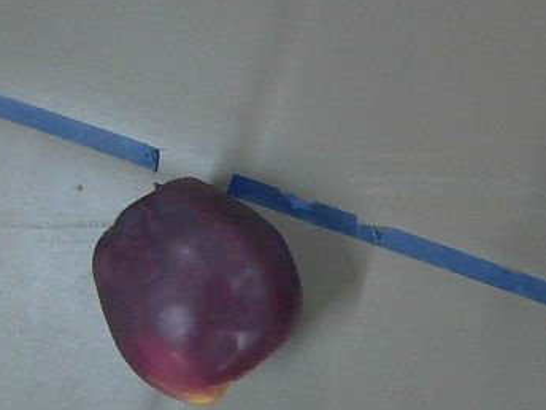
Prompt: The surface at 48,398 is how far from the camera? [millimetres] Answer in a sentence.
Response: In camera coordinates, the surface at 48,398 has a depth of 352 millimeters.

Prompt: Camera distance of the surface at 242,186? [millimetres] Answer in a sentence.
Response: Judging by eye, the surface at 242,186 is 333 millimeters from the camera.

Prompt: depth check: the surface at 121,398 vs the surface at 257,223, which is farther
Answer in a sentence.
Response: Of the surface at 121,398 and the surface at 257,223, the one farther from the camera is the surface at 121,398.

Prompt: Depth reading at the surface at 300,207? [millimetres] Answer in a sentence.
Response: The range from the camera to the surface at 300,207 is 330 millimeters.

Prompt: Determine whether the surface at 353,270 is positioned at a distance of less than 200 millimeters from the camera.
Response: nope

Prompt: From where this photo was taken, how far away is the surface at 73,196? [millimetres] Answer in a sentence.
Response: Seen from the camera, the surface at 73,196 lies at a depth of 344 millimeters.

